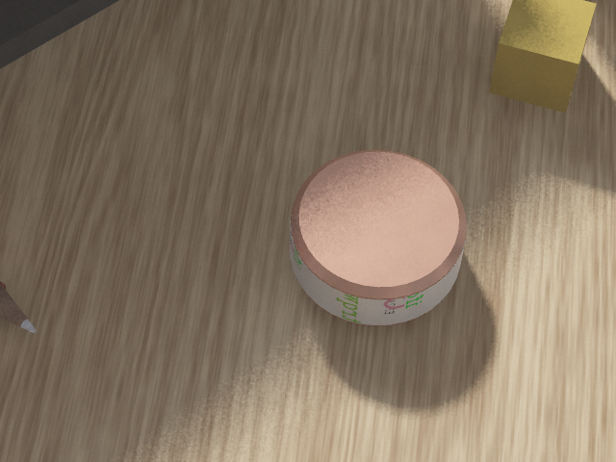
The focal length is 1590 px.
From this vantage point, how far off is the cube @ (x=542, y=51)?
31.9 inches.
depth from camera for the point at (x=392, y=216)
30.1 inches.
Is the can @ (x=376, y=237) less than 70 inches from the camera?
Yes.
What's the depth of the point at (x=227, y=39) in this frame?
34.0 inches.
